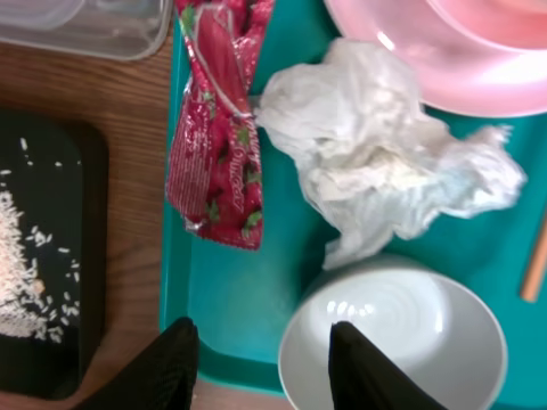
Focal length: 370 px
Could you tell me how far apart the surface at (21,346) and the surface at (386,234) really are? Roughly is fine. Write numbers in words.
twenty-seven centimetres
How far off is the surface at (315,347) from whoever took this picture? Roughly is fine. Write numbers in words.
twenty-four centimetres
Which of these is closer to the viewer: the surface at (51,363) or the surface at (207,224)?
the surface at (207,224)
The surface at (315,347) is how far from the surface at (207,224)? Roughly is fine. Write numbers in words.
eleven centimetres
quick q: the surface at (299,91) under 40 centimetres from the cam? Return a boolean.
true
